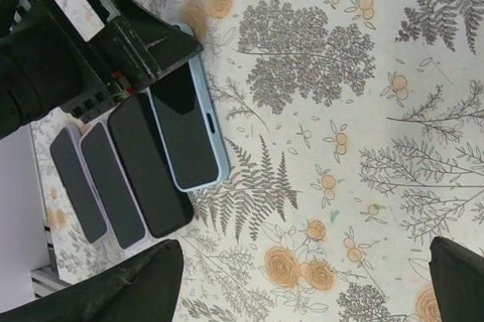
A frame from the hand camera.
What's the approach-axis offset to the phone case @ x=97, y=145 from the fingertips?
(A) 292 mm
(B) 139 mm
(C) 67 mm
A
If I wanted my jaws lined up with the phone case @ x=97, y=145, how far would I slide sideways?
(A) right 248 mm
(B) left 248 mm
B
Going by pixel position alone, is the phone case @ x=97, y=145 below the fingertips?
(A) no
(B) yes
A
